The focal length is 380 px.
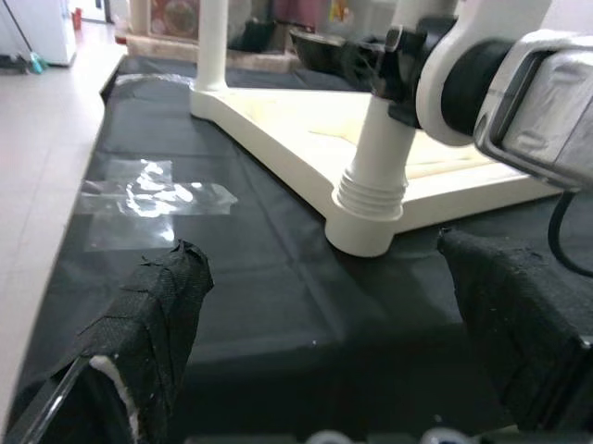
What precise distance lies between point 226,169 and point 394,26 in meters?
0.24

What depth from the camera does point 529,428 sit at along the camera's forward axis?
6.7cm

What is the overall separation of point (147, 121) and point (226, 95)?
0.11 metres

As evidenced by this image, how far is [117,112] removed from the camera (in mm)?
479

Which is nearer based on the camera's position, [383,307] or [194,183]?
[383,307]

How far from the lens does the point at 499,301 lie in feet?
0.25

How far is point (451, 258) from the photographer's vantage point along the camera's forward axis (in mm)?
99

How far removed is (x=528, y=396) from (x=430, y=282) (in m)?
0.22

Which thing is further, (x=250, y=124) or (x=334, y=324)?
(x=250, y=124)

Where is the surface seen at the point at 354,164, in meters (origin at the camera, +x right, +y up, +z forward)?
(0.038, 0.038, 0.270)

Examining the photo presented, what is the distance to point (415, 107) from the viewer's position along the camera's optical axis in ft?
0.69

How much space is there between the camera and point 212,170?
0.38 meters

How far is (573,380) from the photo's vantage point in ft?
0.20

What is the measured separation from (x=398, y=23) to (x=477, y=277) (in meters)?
0.18

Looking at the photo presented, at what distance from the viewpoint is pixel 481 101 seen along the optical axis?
0.17 m

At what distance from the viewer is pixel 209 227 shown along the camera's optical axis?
0.30 meters

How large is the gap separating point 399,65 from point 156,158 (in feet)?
0.90

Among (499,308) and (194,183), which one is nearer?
(499,308)

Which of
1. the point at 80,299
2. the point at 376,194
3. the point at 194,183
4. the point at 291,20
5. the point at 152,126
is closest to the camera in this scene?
the point at 80,299

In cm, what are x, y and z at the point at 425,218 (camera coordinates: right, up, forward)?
(11.0, -0.2, 33.4)

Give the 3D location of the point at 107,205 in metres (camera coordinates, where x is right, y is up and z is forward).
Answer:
(-0.157, 0.009, 0.298)

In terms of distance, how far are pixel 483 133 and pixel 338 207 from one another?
0.13m

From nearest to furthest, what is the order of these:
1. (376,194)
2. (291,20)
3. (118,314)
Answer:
(118,314)
(376,194)
(291,20)
